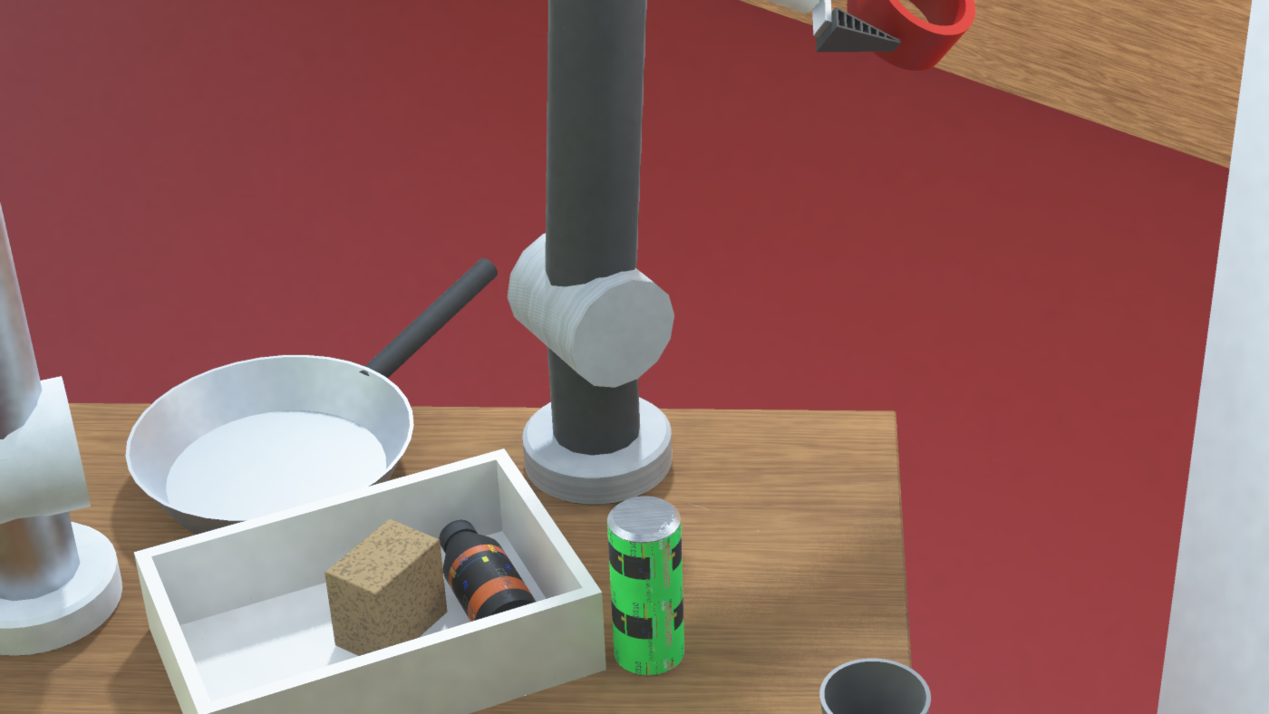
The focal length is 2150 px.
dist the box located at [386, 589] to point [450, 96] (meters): 2.9
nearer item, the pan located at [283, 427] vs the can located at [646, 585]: can
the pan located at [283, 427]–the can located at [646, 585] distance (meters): 0.5
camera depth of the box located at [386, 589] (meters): 1.6
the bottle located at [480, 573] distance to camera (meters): 1.6
